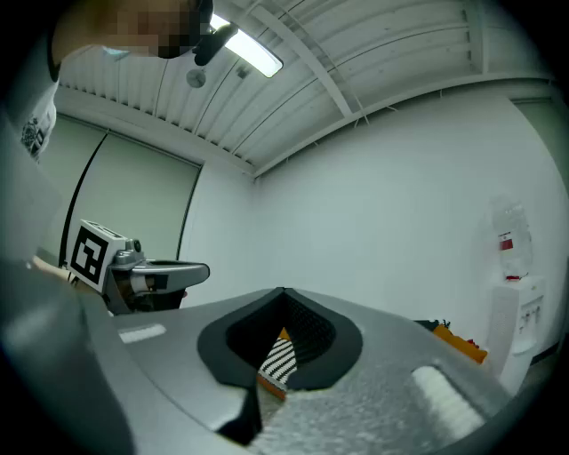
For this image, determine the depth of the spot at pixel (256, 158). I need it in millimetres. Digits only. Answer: 2180
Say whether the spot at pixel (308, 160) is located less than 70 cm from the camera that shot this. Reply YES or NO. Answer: NO
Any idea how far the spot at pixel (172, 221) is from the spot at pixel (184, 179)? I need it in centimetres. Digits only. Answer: 64.1
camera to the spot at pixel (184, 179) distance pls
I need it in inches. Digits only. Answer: 65.0
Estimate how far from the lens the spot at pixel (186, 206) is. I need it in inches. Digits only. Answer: 64.7
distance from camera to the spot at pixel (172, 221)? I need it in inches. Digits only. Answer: 58.4
